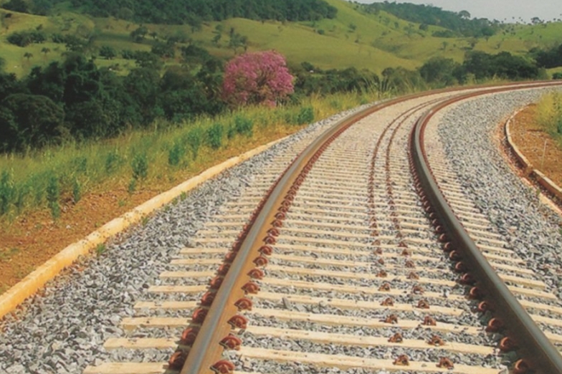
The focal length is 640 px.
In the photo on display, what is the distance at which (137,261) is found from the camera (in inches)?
241

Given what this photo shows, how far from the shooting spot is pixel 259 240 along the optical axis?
6406mm

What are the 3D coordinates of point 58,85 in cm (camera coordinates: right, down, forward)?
(-1502, -685, 4297)

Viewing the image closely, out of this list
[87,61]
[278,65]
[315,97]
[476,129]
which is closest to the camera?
[476,129]

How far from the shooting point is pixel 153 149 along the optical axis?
11.1 m

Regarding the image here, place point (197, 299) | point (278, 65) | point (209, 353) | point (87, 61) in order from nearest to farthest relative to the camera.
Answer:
point (209, 353)
point (197, 299)
point (278, 65)
point (87, 61)

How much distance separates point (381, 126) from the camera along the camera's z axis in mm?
17563

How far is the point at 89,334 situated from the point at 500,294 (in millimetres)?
3169

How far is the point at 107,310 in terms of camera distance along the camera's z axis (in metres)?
4.89

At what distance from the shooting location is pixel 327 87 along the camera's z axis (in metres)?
38.6

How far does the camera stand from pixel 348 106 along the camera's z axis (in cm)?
2222

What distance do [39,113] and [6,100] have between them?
4.30m

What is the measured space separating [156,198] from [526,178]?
7928 mm

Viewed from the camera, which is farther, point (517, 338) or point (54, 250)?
point (54, 250)

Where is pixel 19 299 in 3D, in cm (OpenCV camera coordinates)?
(-215, 92, 524)

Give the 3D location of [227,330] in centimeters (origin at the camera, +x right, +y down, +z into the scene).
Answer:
(-37, 99, 441)

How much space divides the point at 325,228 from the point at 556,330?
2926mm

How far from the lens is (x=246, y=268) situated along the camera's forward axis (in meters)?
5.58

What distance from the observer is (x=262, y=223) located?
6863 mm

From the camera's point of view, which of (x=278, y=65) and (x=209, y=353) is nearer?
(x=209, y=353)

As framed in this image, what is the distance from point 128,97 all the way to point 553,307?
41.2m

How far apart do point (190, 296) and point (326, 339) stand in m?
1.28

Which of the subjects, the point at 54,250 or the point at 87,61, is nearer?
the point at 54,250
